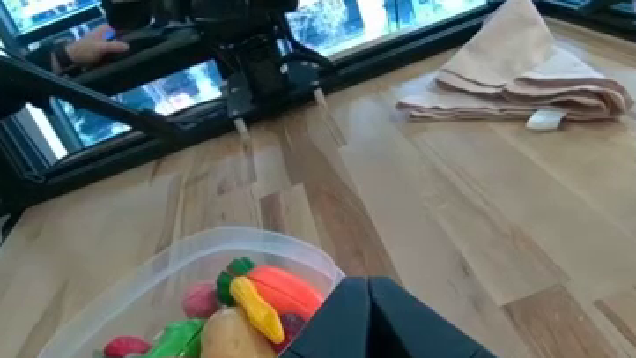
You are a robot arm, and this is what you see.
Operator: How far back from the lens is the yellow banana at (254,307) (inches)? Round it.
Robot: 13 in
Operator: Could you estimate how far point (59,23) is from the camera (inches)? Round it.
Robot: 136 in
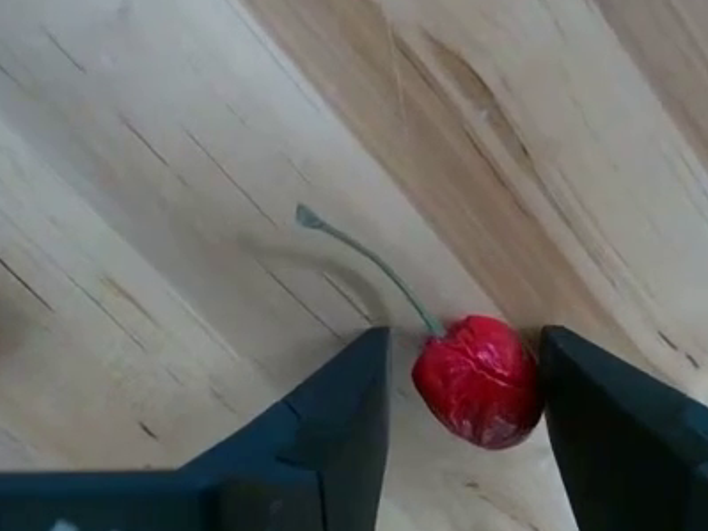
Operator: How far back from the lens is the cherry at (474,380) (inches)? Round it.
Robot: 4 in
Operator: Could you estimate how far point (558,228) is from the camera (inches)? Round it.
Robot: 4 in
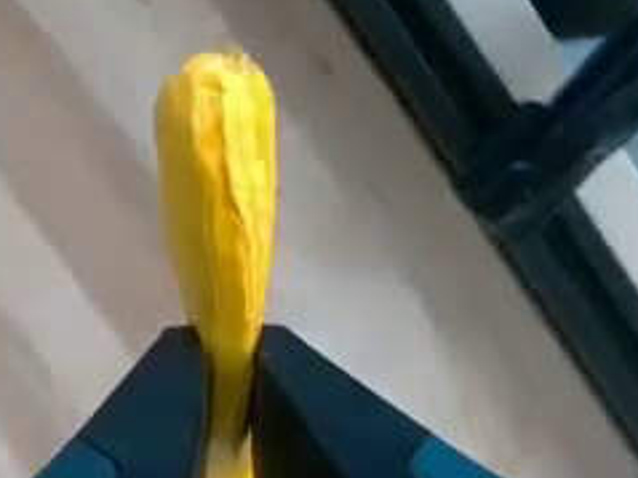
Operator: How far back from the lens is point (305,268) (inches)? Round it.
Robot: 10 in
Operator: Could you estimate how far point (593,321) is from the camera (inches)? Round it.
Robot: 10 in
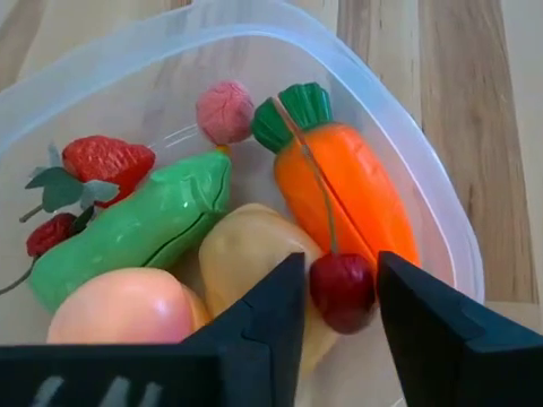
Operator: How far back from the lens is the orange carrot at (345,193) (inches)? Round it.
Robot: 5 in
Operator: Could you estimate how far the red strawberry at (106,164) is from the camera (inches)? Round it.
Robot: 6 in
